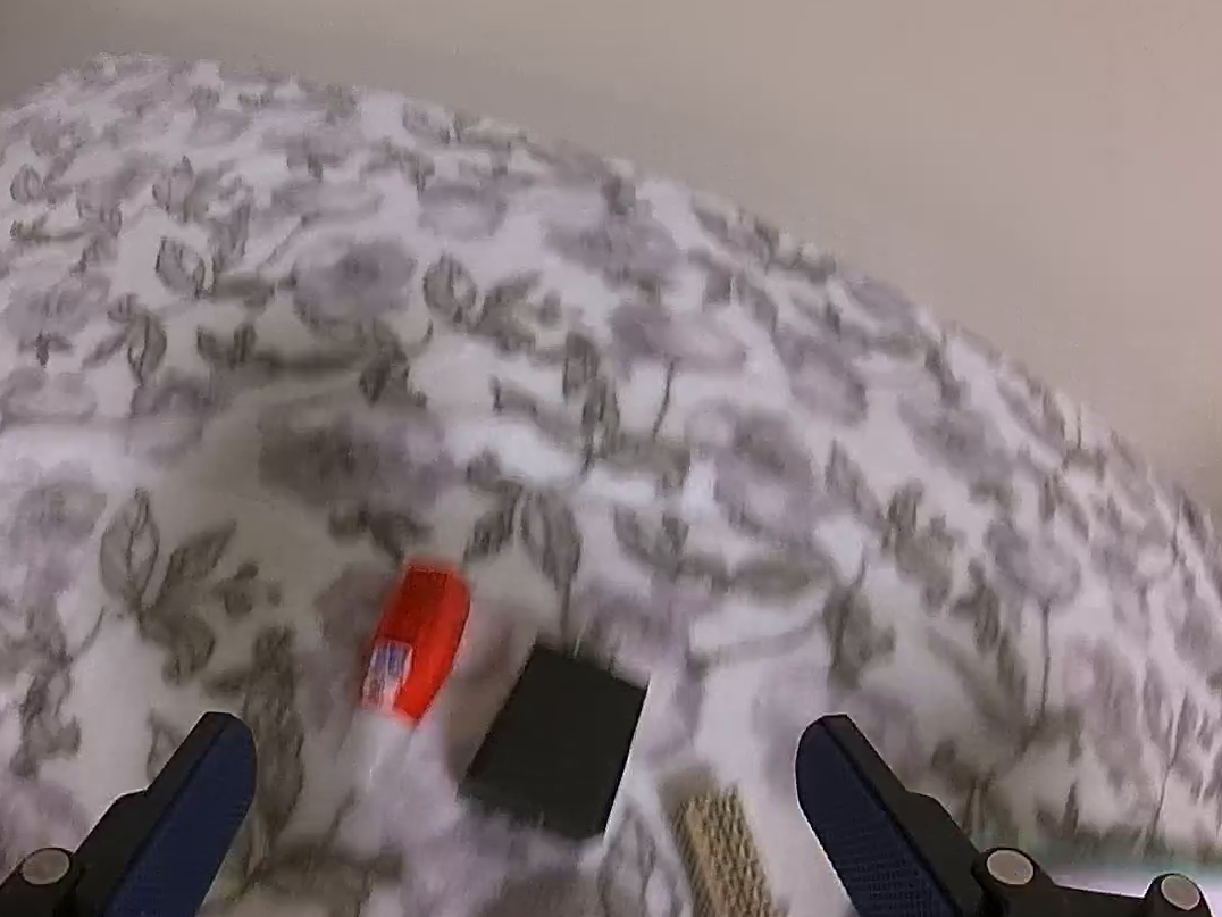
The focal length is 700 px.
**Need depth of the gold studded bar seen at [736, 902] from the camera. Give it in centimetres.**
That's 18.1 centimetres.

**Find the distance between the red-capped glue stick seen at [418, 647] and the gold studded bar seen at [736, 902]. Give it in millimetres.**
About 125 millimetres.

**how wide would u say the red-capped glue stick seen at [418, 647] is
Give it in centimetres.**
Probably around 2.5 centimetres.

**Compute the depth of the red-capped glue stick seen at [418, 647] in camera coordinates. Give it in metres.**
Estimated at 0.207 metres.

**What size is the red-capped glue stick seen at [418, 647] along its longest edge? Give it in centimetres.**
About 6.8 centimetres, I think.

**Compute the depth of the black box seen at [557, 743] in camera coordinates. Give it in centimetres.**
The camera is 18.8 centimetres from the black box seen at [557, 743].

